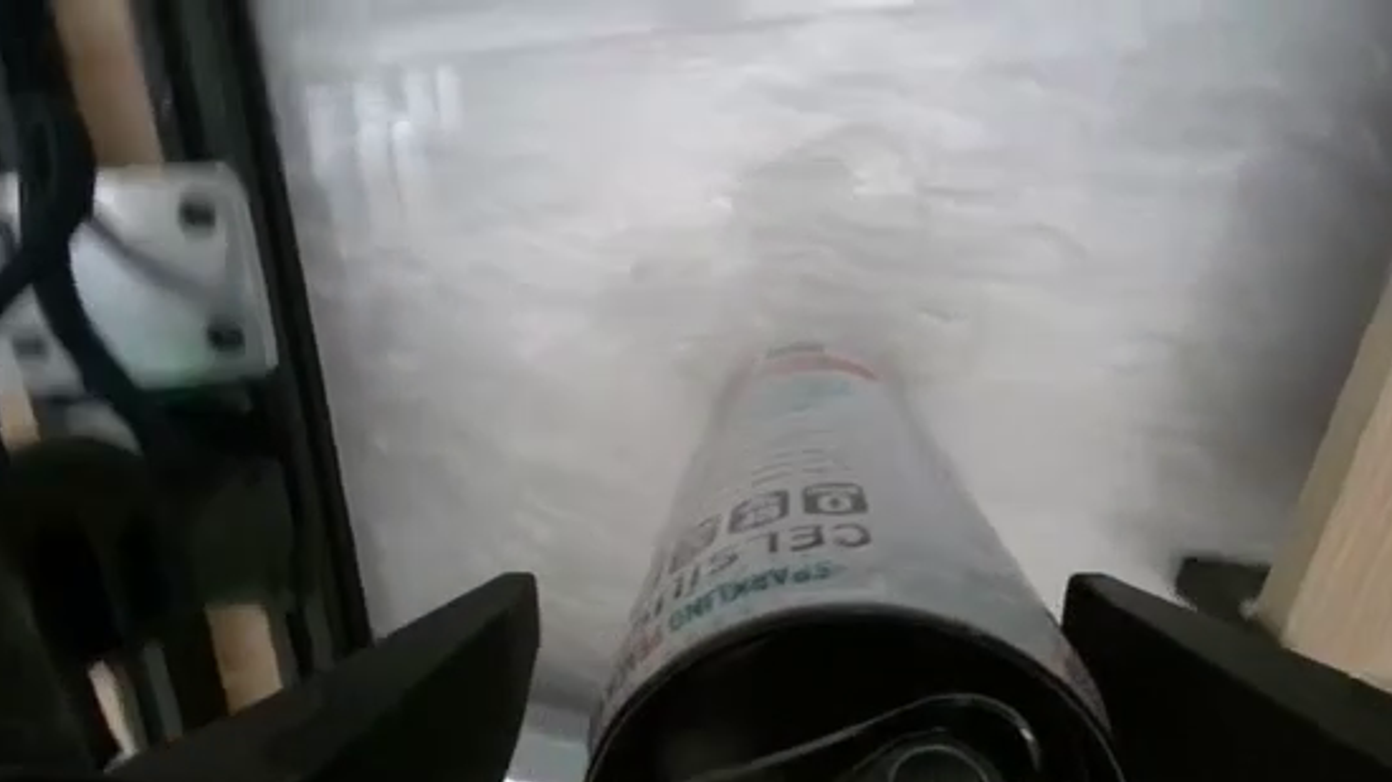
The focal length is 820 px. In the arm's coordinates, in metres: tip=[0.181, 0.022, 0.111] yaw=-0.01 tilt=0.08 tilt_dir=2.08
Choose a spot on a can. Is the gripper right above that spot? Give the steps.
Can: at (849, 737)
Going straight down, the gripper lands at: (794, 606)
Gap right in the image ≈ 0.004 m
Gap up in the image ≈ 0.000 m
Image right, in the arm's axes = (cos(yaw), sin(yaw)) = (cos(-0.01), sin(-0.01)) = (1.000, -0.010)
Image up, in the arm's axes = (-sin(yaw), cos(yaw)) = (0.010, 1.000)
Move = gap right × image right + gap up × image up = 0.004 × (1.000, -0.010) + 0.000 × (0.010, 1.000) = (0.004, 0.000) m
Goal = tip + move = (0.181, 0.022) + (0.004, 0.000) = (0.185, 0.022) m
Distance to move = √(0.004² + 0.000²) = 0.004 m
Lined up (within 0.02 m)? 0.004 < 0.02, so yes
